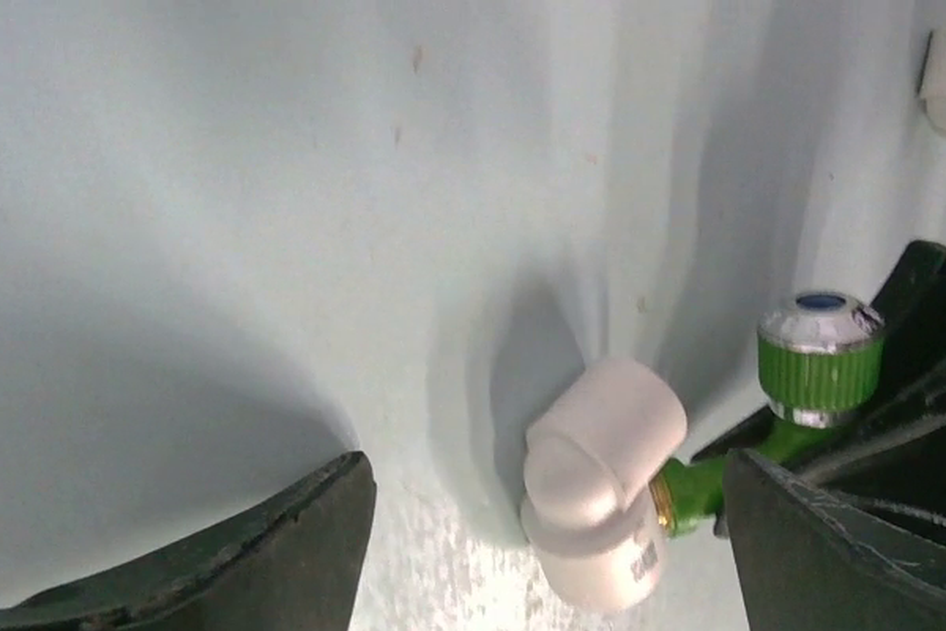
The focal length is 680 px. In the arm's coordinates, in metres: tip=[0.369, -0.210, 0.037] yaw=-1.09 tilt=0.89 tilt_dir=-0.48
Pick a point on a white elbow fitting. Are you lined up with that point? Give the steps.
White elbow fitting: pixel (603, 440)
Spot straight below the gripper: (451, 416)
Gap right in the image ~ 0.028 m
Gap up in the image ~ -0.008 m
Image right, in the arm's axes = (cos(yaw), sin(yaw)) = (cos(-1.09), sin(-1.09)) = (0.462, -0.887)
Image up, in the arm's axes = (-sin(yaw), cos(yaw)) = (0.887, 0.462)
Move = gap right * image right + gap up * image up = 0.028 * (0.462, -0.887) + (-0.008) * (0.887, 0.462) = (0.006, -0.029) m
Goal = tip + move = (0.369, -0.210) + (0.006, -0.029) = (0.375, -0.239) m
Length of the move = sqrt(0.006**2 + (-0.029)**2) = 0.030 m
Lined up (within 0.02 m)? 0.030 >= 0.02, so no
